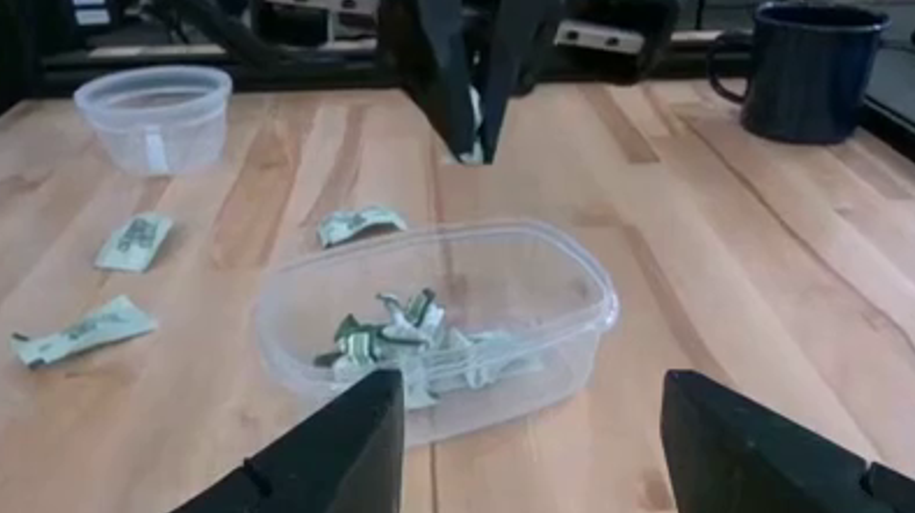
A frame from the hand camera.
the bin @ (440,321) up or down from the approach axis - down
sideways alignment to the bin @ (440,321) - left 1 inch
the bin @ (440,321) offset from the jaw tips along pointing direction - 8 inches
